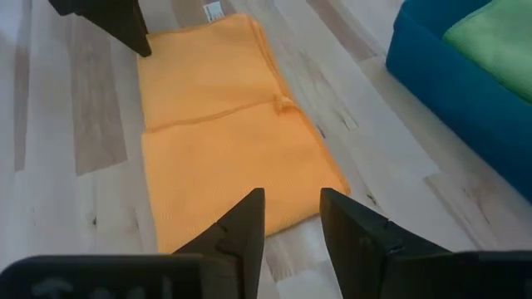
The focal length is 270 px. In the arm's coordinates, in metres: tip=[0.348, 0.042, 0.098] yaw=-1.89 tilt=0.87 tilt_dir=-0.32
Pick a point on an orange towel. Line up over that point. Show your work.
Orange towel: at (231, 141)
Going straight down, the gripper lands at: (280, 247)
Gap right in the picture ≈ -0.044 m
Gap up in the picture ≈ 0.095 m
Picture right, in the arm's axes = (cos(yaw), sin(yaw)) = (cos(-1.89), sin(-1.89)) = (-0.314, -0.949)
Picture up, in the arm's axes = (-sin(yaw), cos(yaw)) = (0.949, -0.314)
Move = gap right × picture right + gap up × picture up = -0.044 × (-0.314, -0.949) + 0.095 × (0.949, -0.314) = (0.104, 0.012) m
Target = tip + move = (0.348, 0.042) + (0.104, 0.012) = (0.452, 0.054) m
Distance to move = √(0.104² + 0.012²) = 0.105 m
Lined up already (within 0.02 m)? 0.105 ≥ 0.02, so no
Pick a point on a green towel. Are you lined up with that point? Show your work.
Green towel: at (490, 36)
Going straight down, the gripper lands at: (280, 247)
Gap right in the picture ≈ 0.189 m
Gap up in the picture ≈ 0.169 m
Picture right, in the arm's axes = (cos(yaw), sin(yaw)) = (cos(-1.89), sin(-1.89)) = (-0.314, -0.949)
Picture up, in the arm's axes = (-sin(yaw), cos(yaw)) = (0.949, -0.314)
Move = gap right × picture right + gap up × picture up = 0.189 × (-0.314, -0.949) + 0.169 × (0.949, -0.314) = (0.101, -0.232) m
Target = tip + move = (0.348, 0.042) + (0.101, -0.232) = (0.449, -0.190) m
Distance to move = √(0.101² + (-0.232)²) = 0.253 m
Lined up (within 0.02 m)? 0.253 ≥ 0.02, so no
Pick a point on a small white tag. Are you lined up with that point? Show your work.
Small white tag: at (214, 13)
Going straight down, the gripper lands at: (280, 247)
Gap right in the picture ≈ -0.081 m
Gap up in the picture ≈ 0.295 m
Picture right, in the arm's axes = (cos(yaw), sin(yaw)) = (cos(-1.89), sin(-1.89)) = (-0.314, -0.949)
Picture up, in the arm's axes = (-sin(yaw), cos(yaw)) = (0.949, -0.314)
Move = gap right × picture right + gap up × picture up = -0.081 × (-0.314, -0.949) + 0.295 × (0.949, -0.314) = (0.305, -0.016) m
Target = tip + move = (0.348, 0.042) + (0.305, -0.016) = (0.653, 0.026) m
Distance to move = √(0.305² + (-0.016)²) = 0.305 m
Lined up (within 0.02 m)? 0.305 ≥ 0.02, so no
